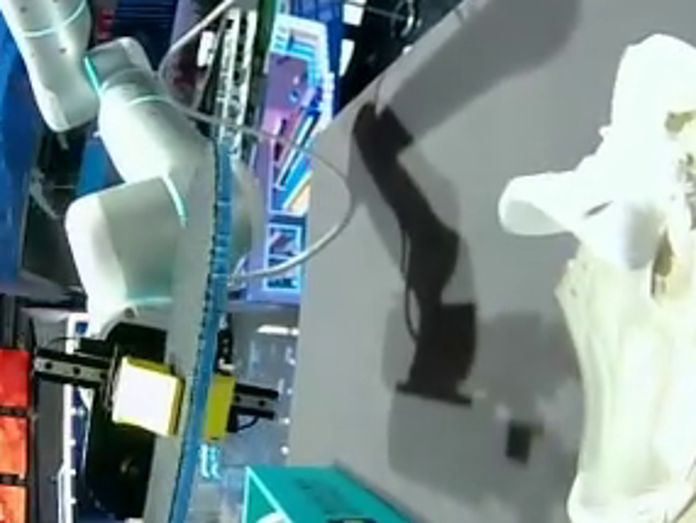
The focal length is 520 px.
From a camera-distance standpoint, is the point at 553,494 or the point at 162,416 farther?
the point at 553,494

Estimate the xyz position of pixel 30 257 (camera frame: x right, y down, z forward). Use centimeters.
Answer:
(-170.5, -9.3, 244.4)

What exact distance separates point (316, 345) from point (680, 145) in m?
0.741

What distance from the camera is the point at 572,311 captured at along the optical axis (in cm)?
23.8

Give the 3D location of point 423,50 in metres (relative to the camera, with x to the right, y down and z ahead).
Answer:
(0.104, -0.286, 0.649)

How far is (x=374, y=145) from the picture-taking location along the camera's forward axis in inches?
30.16

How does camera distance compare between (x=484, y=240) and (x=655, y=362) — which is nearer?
(x=655, y=362)

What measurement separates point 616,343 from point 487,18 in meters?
0.422

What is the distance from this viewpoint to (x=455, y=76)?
1.873ft

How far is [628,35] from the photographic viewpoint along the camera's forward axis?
0.333m

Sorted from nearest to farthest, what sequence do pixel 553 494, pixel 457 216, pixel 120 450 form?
pixel 120 450, pixel 553 494, pixel 457 216

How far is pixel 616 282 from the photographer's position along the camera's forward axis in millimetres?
227

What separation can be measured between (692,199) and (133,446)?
318mm

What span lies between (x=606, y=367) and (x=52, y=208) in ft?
10.218

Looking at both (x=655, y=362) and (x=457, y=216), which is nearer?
(x=655, y=362)

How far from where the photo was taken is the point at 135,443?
25.5cm

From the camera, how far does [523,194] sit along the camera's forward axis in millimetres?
200

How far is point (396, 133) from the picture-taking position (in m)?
0.703

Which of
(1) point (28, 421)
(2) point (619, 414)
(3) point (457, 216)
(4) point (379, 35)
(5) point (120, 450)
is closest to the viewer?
(2) point (619, 414)

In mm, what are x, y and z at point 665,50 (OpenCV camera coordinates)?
(184, -133, 243)

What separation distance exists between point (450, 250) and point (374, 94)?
36.0cm

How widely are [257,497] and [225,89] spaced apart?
2.326 m

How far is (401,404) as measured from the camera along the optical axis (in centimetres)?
59.0
